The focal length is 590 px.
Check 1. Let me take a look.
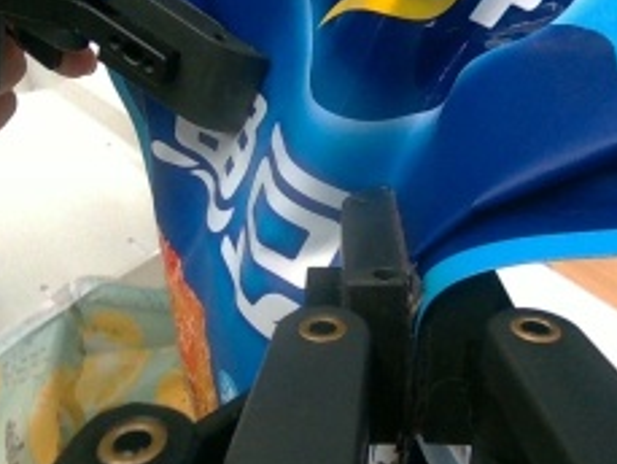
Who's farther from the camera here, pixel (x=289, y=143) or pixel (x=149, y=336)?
pixel (x=149, y=336)
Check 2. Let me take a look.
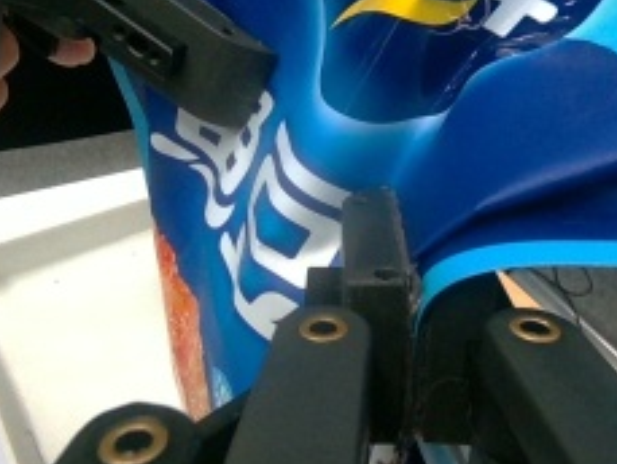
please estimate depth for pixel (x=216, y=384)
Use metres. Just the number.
0.178
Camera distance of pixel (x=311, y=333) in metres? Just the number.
0.072
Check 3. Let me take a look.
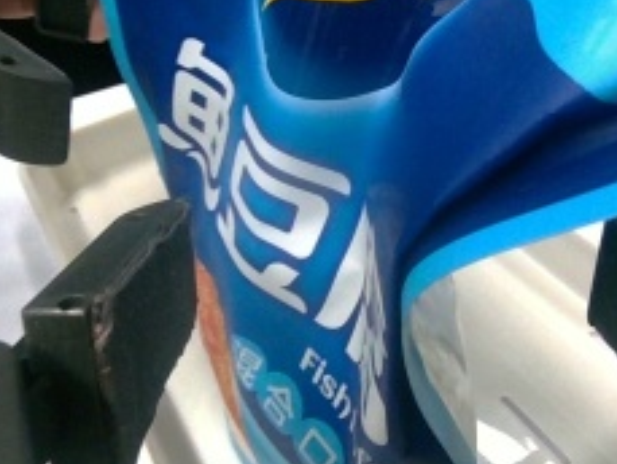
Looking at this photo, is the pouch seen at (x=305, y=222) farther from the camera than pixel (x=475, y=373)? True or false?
false
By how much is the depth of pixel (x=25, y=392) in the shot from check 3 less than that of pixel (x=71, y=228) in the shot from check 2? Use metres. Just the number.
0.415
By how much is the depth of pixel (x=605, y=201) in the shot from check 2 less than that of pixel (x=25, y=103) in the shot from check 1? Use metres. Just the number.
0.466
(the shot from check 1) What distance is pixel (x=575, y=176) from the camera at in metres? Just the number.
0.084
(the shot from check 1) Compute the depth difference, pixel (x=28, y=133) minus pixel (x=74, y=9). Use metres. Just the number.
0.380
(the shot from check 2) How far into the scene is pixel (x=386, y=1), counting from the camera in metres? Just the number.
0.092
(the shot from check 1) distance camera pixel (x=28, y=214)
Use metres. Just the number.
0.435
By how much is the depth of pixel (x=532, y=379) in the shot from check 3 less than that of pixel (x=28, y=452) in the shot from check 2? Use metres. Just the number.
0.114
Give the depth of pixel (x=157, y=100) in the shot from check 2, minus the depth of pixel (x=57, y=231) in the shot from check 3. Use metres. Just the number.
-0.159
